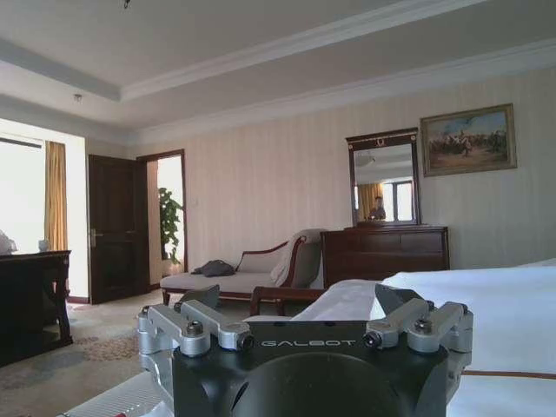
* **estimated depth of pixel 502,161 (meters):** 3.158
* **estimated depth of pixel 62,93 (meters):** 3.659
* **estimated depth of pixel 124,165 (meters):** 4.911
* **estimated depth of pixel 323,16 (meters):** 2.702
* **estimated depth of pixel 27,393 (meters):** 2.031
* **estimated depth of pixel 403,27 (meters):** 2.690
